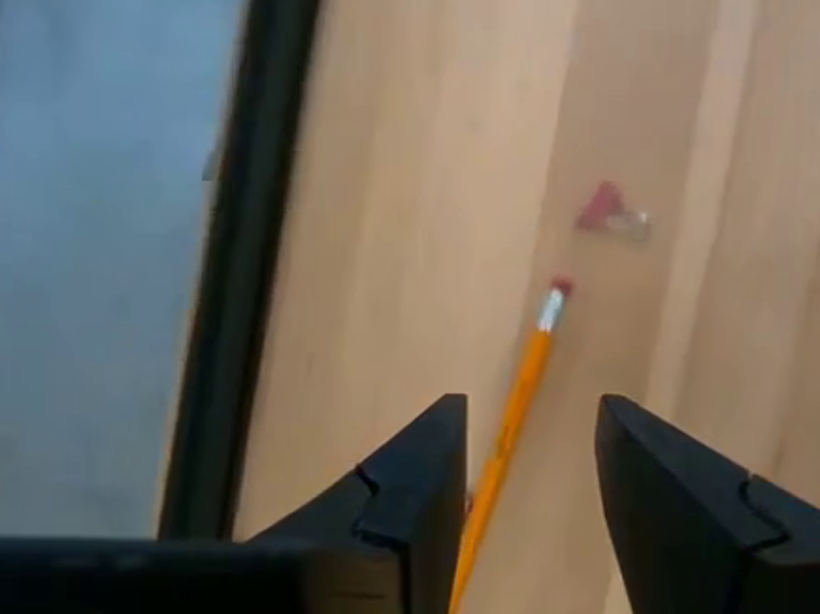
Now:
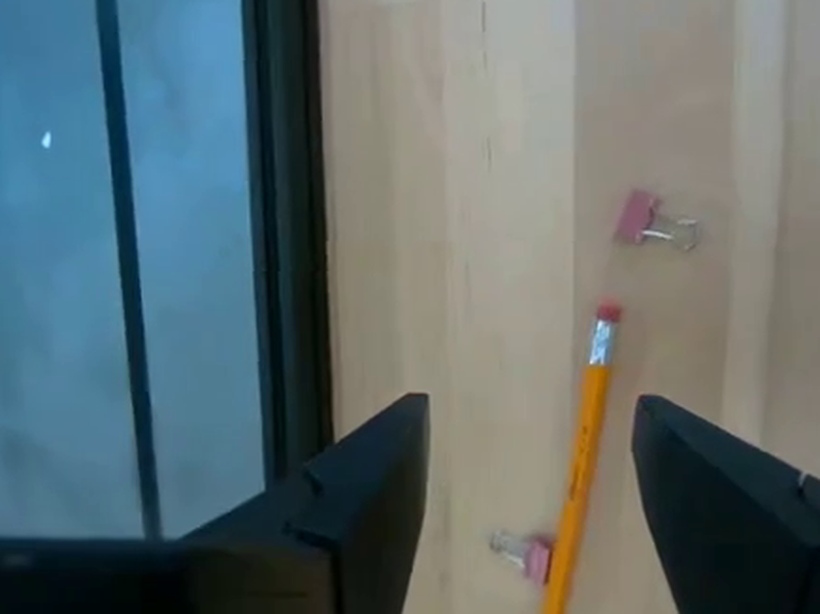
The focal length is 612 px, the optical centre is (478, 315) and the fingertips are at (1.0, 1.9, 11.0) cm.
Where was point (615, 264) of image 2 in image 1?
[574, 246]
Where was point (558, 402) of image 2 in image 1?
[500, 363]
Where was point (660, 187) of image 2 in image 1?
[626, 181]
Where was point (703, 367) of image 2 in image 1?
[635, 347]
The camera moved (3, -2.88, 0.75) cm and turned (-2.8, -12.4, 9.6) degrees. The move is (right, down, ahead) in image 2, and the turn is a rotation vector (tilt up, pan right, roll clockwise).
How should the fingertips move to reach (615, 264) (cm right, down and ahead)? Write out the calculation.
In image 1: (574, 246)
Lens distortion: small
Corrected for the turn = (574, 246) rotated by (2.8, 12.4, -9.6) degrees = (701, 183)
Parallax in x = 701 − 615 = 86 px
Pixels from centre = 701 − 478 = 223 px
Depth = (focal length × move right − pixels from centre × move ahead) ÷ parallax = (612 × 3 − 223 × 0.75) ÷ 86 = (1836 − 167.25) ÷ 86 = 1668.75 ÷ 86 = 19.4 cm
Right of the camera = (x − centre x) × depth ÷ focal length = (615 − 478) × 19.4 ÷ 612 = 4.3 cm
Down from the camera = (y − centre y) × depth ÷ focal length = (264 − 315) × 19.4 ÷ 612 = -1.6 cm
Offset = (right, down, depth) − fingertips = (4.3, -1.6, 19.4) − (1.0, 1.9, 11.0) = (3.3, -3.5, 8.4) cm
Would the fingertips close on that exact spot? no
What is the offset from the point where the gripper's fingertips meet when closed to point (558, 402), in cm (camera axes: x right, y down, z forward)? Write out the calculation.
In image 1: (500, 363)
Lens distortion: small
Corrected for the turn = (500, 363) rotated by (2.8, 12.4, -9.6) degrees = (640, 318)
Parallax in y = 318 − 402 = -84 px
Pixels from centre = 318 − 315 = 3 px
Depth = (focal length × move down − pixels from centre × move ahead) ÷ parallax = (612 × (-2.88) − 3 × 0.75) ÷ (-84) = (-1762.56 − 2.25) ÷ (-84) = -1764.81 ÷ (-84) = 21.0 cm
Right of the camera = (x − centre x) × depth ÷ focal length = (558 − 478) × 21.0 ÷ 612 = 2.7 cm
Down from the camera = (y − centre y) × depth ÷ focal length = (402 − 315) × 21.0 ÷ 612 = 3.0 cm
Offset = (right, down, depth) − fingertips = (2.7, 3.0, 21.0) − (1.0, 1.9, 11.0) = (1.7, 1.1, 10.0) cm
Would the fingertips close on that exact spot? no
